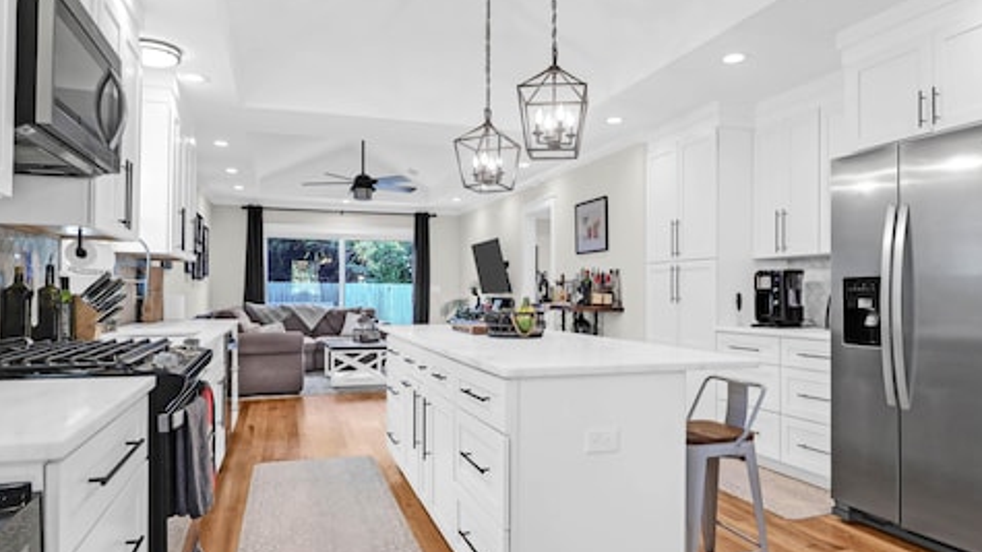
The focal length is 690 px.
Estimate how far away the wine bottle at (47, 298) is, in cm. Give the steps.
Edge pixels: (50, 264), (44, 340)
Real size ≈ 29.7 cm
Size in pixels = √((50 − 44)² + (340 − 264)²) = 76 px
Depth = focal length × real size / size in pixels = 690 × 29.7 / 76 = 269.6 cm
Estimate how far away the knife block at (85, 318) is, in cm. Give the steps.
Edge pixels: (80, 296), (80, 340)
Real size ≈ 19.1 cm
Size in pixels = 340 − 296 = 44 px
Depth = focal length × real size / size in pixels = 690 × 19.1 / 44 = 299.5 cm
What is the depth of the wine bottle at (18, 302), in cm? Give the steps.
Edge pixels: (17, 265), (16, 338)
Real size ≈ 25.8 cm
Size in pixels = √((17 − 16)² + (338 − 265)²) = 73 px
Depth = focal length × real size / size in pixels = 690 × 25.8 / 73 = 243.9 cm
